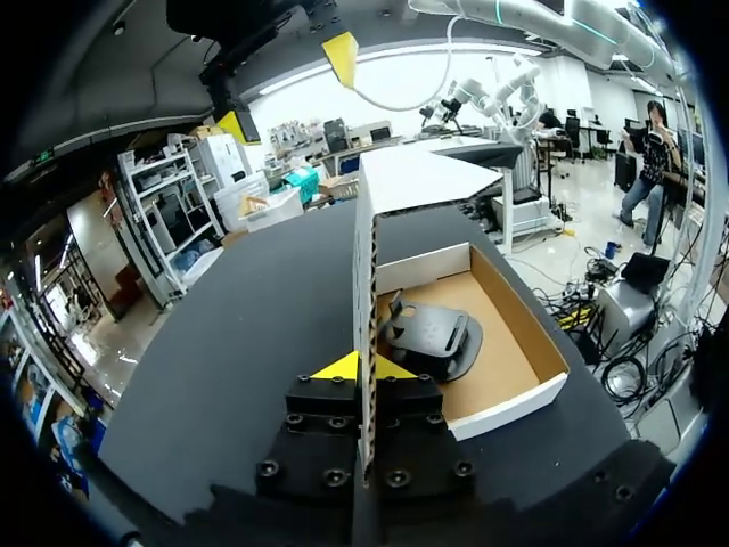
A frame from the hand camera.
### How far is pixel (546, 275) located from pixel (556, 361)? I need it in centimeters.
Approximately 146.9 centimeters.

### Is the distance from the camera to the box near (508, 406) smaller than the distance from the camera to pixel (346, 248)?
yep

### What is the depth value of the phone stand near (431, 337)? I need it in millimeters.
203 millimeters from the camera.

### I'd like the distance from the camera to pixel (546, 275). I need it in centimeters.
Its depth is about 121.1 centimeters.

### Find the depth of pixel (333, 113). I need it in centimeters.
Close to 403.4 centimeters.

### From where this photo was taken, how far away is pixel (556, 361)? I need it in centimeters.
Around 12.7 centimeters.

